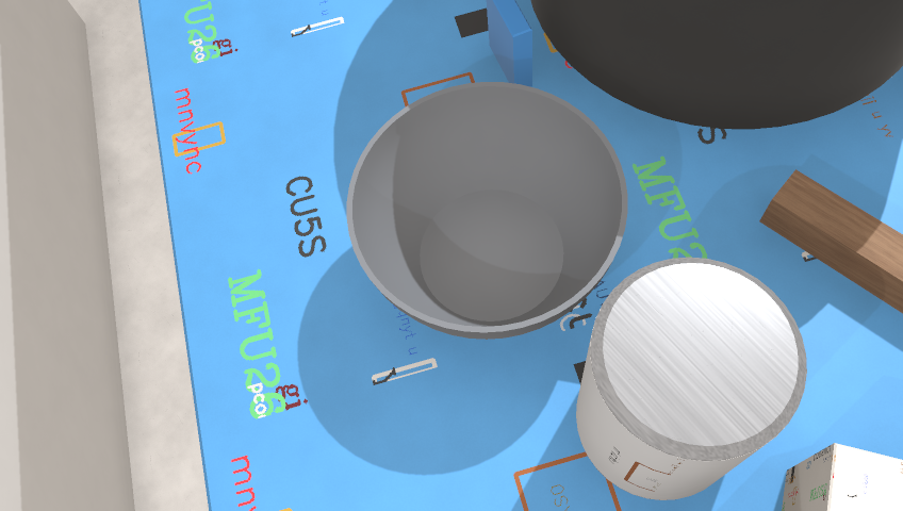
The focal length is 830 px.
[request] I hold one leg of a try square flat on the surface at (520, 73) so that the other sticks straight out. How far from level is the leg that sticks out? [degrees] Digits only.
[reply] 0
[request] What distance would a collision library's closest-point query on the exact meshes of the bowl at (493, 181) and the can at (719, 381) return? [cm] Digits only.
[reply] 1.5
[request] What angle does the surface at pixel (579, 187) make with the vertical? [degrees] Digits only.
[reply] 24
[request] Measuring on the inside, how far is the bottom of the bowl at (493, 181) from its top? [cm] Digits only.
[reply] 6.0
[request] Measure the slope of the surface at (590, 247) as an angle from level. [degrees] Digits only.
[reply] 65
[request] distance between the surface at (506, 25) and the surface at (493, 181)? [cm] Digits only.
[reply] 8.0
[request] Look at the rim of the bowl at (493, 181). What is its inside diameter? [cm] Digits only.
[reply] 12.0
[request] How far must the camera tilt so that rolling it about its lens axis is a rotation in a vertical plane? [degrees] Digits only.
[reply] 66
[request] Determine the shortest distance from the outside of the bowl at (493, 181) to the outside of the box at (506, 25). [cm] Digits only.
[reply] 4.0
